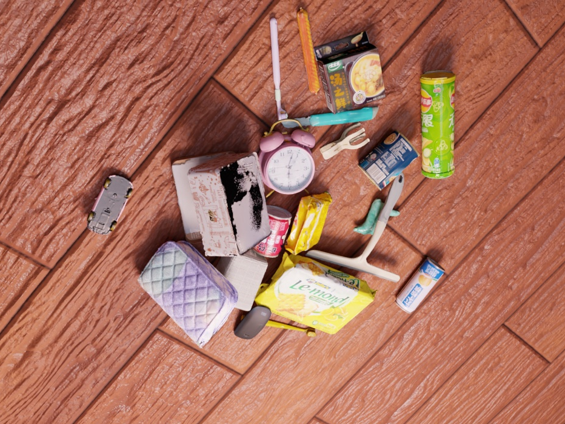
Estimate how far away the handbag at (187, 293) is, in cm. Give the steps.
Edges: (154, 253), (224, 323)
Real size across the view: about 19.8 cm
Apparent size = sqrt((224 - 154)^2 + (323 - 253)^2) = 99 px
Focal length: about 560 px
Distance = focal length * real size / apparent size = 560 * 19.8 / 99 = 112.0 cm
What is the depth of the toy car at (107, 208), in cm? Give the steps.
Edges: (123, 176), (96, 232)
Real size across the view: about 11.9 cm
Apparent size = sqrt((123 - 96)^2 + (232 - 176)^2) = 62 px
Distance = focal length * real size / apparent size = 560 * 11.9 / 62 = 107.5 cm
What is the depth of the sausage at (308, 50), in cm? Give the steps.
Edges: (300, 7), (316, 93)
Real size across the view: about 16.6 cm
Apparent size = sqrt((316 - 300)^2 + (93 - 7)^2) = 87 px
Distance = focal length * real size / apparent size = 560 * 16.6 / 87 = 106.9 cm
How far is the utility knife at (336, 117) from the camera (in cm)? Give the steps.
Edges: (283, 125), (377, 112)
Real size across the view: about 19.2 cm
Apparent size = sqrt((377 - 283)^2 + (125 - 112)^2) = 95 px
Distance = focal length * real size / apparent size = 560 * 19.2 / 95 = 113.2 cm
